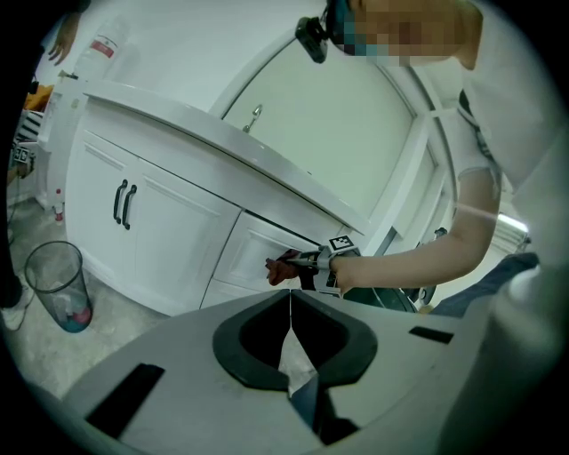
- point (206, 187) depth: 27 cm
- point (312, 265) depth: 34 cm
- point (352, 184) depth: 110 cm
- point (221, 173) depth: 27 cm
